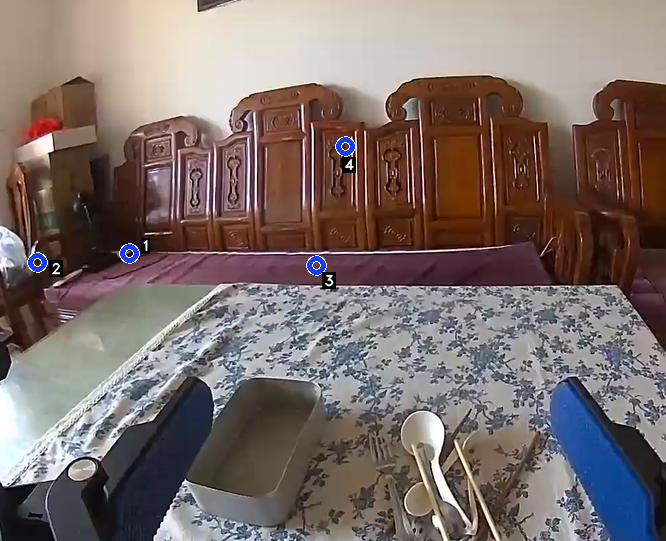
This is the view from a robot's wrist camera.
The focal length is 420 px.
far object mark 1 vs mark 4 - Mark 1.
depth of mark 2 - 1.6m.
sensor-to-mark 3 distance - 1.5m.
